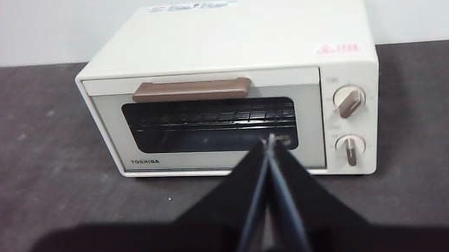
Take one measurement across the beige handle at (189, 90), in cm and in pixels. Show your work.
Real size ~ 13.2 cm
Edge pixels: (134, 93), (249, 87)
Apparent size = sqrt((249 - 134)**2 + (93 - 87)**2) = 115 px
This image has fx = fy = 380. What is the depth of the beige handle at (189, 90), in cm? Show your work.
Depth = focal length * real size / apparent size = 380 * 13.2 / 115 = 43.6 cm
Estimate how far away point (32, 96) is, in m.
0.82
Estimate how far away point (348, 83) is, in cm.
43.1
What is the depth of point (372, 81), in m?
0.42
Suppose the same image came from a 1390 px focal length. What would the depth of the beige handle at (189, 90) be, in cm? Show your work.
Depth = focal length * real size / apparent size = 1390 * 13.2 / 115 = 159.5 cm
